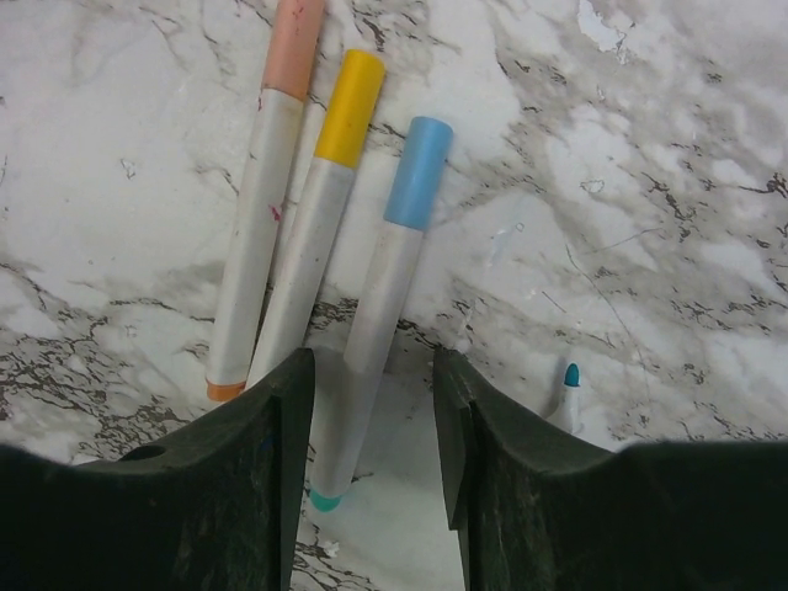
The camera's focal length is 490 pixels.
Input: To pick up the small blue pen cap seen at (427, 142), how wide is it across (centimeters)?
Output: Approximately 1.2 cm.
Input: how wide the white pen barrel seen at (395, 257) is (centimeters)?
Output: Approximately 1.3 cm.
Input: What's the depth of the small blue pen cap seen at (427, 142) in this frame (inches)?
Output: Approximately 5.3 in.
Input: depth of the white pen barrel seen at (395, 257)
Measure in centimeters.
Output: Approximately 13.9 cm.
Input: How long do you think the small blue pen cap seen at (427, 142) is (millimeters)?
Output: Approximately 30 mm.
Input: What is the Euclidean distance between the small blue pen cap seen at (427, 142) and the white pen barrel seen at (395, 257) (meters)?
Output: Approximately 0.033 m.
